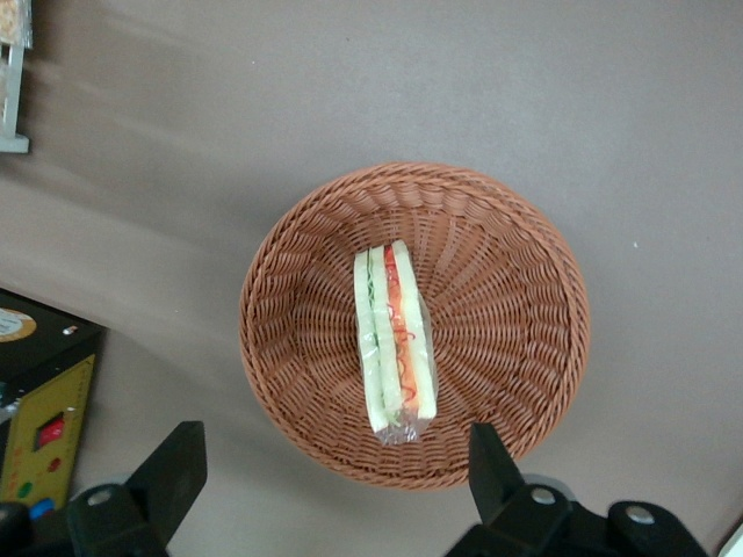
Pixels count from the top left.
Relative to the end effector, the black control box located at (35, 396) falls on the left.
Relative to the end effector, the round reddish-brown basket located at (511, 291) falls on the right.
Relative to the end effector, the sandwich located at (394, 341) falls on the right.
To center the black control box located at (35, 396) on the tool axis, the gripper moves 27 centimetres left and 8 centimetres down.
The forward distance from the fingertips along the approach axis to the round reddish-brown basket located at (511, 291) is 24 centimetres.
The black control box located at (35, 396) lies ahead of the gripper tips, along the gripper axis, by 20 centimetres.
